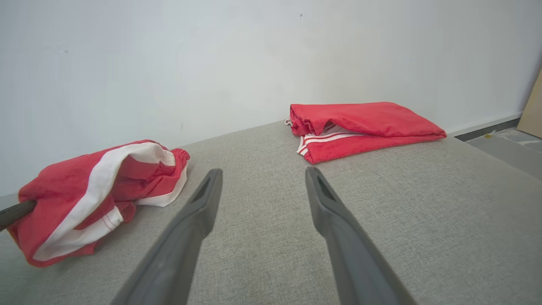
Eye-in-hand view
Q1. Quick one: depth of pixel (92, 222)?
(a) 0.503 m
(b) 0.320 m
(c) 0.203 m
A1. (c)

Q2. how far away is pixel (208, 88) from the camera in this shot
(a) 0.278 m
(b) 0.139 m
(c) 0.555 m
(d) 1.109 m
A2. (c)

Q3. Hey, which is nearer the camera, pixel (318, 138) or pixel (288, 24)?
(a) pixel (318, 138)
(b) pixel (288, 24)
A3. (a)

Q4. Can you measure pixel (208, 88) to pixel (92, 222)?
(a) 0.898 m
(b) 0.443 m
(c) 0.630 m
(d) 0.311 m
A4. (b)

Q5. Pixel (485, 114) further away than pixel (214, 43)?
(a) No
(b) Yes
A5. (b)

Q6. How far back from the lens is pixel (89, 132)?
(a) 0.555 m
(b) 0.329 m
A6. (a)

